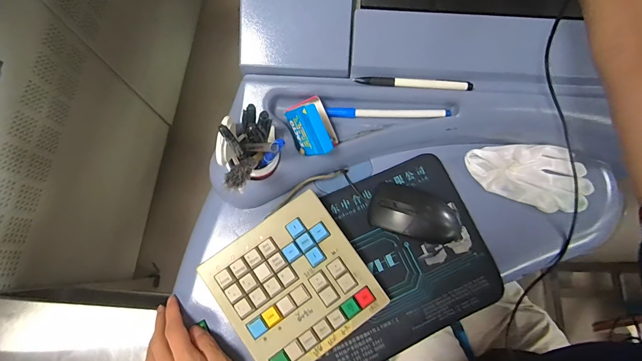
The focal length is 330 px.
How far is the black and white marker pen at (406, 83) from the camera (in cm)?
37.7
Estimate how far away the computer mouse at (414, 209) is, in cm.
39.3
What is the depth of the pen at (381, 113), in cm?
38.8
